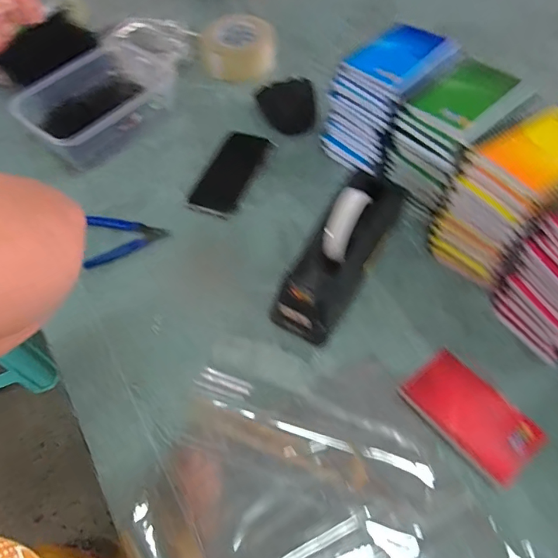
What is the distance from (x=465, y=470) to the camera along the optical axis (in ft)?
1.500

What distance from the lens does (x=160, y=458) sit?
0.460 meters

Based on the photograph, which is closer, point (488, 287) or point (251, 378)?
point (251, 378)

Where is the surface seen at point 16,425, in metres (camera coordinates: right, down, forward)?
(-0.811, 0.451, 1.311)

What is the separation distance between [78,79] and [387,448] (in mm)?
752

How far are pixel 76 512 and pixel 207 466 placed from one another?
3.248 feet

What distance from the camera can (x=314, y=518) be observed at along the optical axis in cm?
43.3

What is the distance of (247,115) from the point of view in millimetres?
792

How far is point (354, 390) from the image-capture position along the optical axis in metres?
0.499

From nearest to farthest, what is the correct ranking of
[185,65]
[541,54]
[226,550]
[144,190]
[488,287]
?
[226,550] → [488,287] → [144,190] → [185,65] → [541,54]

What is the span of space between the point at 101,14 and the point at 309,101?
0.620 meters

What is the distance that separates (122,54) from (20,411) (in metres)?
1.100

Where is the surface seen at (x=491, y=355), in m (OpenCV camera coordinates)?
(0.245, 0.090, 0.541)

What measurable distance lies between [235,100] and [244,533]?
0.678 m

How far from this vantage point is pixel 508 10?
109.4 centimetres

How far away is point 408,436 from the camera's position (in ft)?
1.538

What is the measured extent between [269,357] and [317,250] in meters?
0.134

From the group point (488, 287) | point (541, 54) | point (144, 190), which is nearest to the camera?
point (488, 287)

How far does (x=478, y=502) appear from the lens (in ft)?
1.456

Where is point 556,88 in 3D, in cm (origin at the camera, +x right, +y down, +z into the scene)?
(62.8, -43.1, 110.1)

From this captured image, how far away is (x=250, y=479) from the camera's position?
0.456 meters

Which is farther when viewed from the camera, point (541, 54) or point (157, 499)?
point (541, 54)

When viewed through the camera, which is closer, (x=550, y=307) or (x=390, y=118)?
(x=550, y=307)
